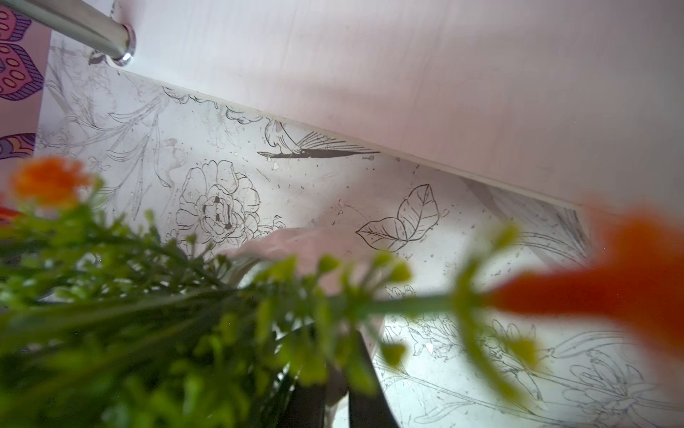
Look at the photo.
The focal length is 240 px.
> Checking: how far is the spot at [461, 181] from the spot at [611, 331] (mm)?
122 mm.
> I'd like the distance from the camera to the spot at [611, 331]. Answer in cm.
14.8 cm.
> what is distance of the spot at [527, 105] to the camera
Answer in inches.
4.2 in.
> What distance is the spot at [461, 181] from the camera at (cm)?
17.5 cm.
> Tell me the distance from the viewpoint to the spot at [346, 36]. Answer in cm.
13.4 cm.
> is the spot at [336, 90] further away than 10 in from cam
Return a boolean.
False
